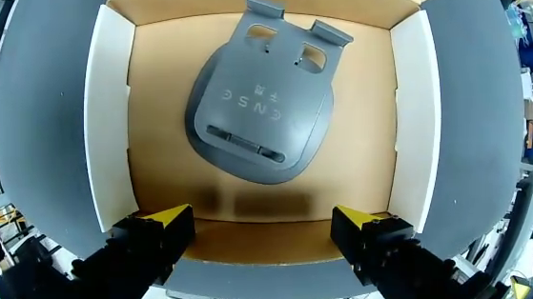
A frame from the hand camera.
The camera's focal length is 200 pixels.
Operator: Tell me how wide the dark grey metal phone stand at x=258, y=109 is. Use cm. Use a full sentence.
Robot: To grasp the dark grey metal phone stand at x=258, y=109, the gripper must open about 7.6 centimeters.
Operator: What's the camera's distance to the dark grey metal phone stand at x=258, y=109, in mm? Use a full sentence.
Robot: The z-distance from the camera to the dark grey metal phone stand at x=258, y=109 is 87 millimeters.
